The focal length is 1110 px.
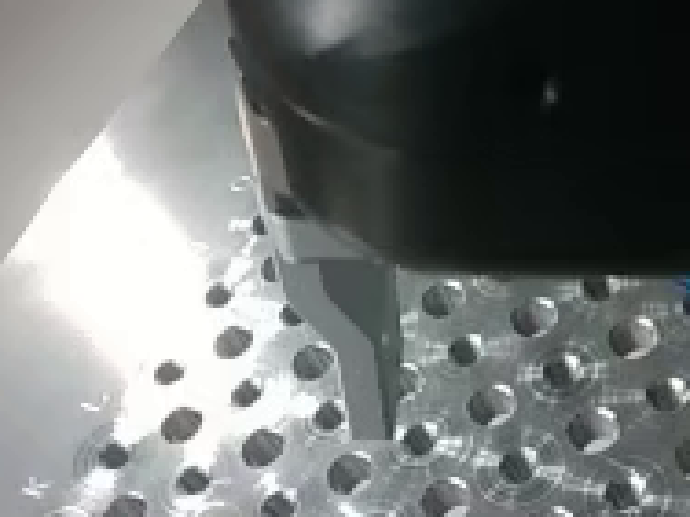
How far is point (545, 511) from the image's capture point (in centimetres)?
18.1

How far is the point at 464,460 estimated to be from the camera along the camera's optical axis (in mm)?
194

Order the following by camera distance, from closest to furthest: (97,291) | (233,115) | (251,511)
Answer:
(251,511) → (97,291) → (233,115)

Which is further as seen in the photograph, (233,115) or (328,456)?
(233,115)

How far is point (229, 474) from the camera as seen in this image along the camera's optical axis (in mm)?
211

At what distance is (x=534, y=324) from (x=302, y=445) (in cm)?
4.9

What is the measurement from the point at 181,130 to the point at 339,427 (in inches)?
4.08

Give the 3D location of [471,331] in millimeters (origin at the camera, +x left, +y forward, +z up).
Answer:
(-24, 211, -14)

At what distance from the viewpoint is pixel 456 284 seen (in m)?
0.219

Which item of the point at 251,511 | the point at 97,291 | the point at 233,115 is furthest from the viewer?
the point at 233,115

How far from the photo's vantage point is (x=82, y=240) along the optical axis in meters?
0.270

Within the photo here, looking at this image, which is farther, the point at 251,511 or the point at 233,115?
the point at 233,115

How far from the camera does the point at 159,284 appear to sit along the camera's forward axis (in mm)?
251

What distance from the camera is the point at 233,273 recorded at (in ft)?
0.804

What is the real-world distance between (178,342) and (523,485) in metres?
0.085

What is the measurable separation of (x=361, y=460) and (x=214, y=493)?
29 mm

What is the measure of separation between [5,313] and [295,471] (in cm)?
9.1

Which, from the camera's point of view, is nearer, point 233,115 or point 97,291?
point 97,291

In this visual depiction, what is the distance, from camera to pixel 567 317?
204mm

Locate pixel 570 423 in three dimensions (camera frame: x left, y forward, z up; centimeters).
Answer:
(-3.9, 19.0, -2.9)

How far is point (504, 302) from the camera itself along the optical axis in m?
0.212

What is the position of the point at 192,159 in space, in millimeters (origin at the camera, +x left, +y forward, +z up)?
(35, 274, 23)

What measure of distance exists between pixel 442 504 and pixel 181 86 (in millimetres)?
146
